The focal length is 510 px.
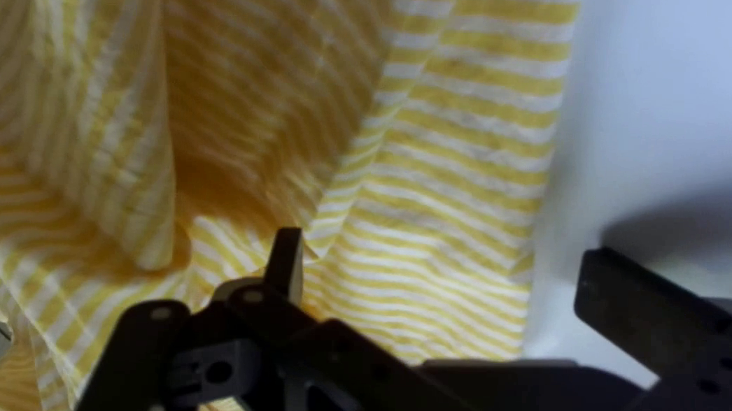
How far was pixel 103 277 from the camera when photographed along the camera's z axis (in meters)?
0.141

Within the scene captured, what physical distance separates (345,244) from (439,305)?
0.039 m

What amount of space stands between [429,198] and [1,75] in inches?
5.33

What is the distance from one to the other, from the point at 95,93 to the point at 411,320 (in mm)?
129

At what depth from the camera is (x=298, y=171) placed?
6.39 inches

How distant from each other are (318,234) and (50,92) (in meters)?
0.089

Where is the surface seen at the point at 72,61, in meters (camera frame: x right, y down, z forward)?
(-0.070, -0.035, 0.119)

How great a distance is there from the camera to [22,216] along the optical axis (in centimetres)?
14.1

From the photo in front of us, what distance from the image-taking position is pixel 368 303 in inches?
7.70

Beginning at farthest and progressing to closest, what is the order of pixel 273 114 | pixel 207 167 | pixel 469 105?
1. pixel 207 167
2. pixel 273 114
3. pixel 469 105

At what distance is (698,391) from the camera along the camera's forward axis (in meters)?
0.084

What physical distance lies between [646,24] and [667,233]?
5.5cm

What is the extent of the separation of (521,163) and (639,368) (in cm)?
8.3

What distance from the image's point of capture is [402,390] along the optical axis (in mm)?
80

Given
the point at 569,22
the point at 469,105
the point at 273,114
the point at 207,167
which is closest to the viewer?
the point at 569,22

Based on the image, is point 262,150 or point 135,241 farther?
point 262,150

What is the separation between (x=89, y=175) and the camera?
138mm

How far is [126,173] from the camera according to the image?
5.28 inches

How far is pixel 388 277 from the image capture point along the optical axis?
0.598 ft

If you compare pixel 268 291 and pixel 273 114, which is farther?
pixel 273 114

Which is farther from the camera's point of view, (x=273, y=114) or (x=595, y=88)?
(x=273, y=114)

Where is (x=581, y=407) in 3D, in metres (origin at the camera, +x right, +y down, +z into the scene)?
(0.035, 0.033, 0.088)

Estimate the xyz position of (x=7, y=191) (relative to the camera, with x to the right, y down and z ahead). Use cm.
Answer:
(-10.4, -0.4, 14.4)
